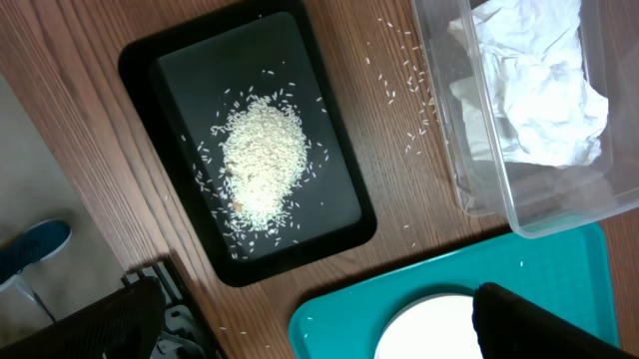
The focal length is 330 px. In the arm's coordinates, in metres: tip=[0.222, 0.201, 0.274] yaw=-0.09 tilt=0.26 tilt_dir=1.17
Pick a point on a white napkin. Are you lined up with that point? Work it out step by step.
White napkin: at (549, 108)
Spot straight below the gripper: (300, 158)
Gap right in the picture ~ 0.253 m
Gap up in the picture ~ 0.060 m
Picture right, in the arm's axes = (cos(yaw), sin(yaw)) = (cos(-0.09), sin(-0.09)) = (0.996, -0.090)
Picture up, in the arm's axes = (-sin(yaw), cos(yaw)) = (0.090, 0.996)
Move = gap right * picture right + gap up * picture up = 0.253 * (0.996, -0.090) + 0.060 * (0.090, 0.996) = (0.257, 0.037) m
New position = tip + move = (0.222, 0.201) + (0.257, 0.037) = (0.479, 0.238) m
Length of the move = sqrt(0.257**2 + 0.037**2) = 0.260 m
Lined up (within 0.02 m)? 0.260 >= 0.02, so no
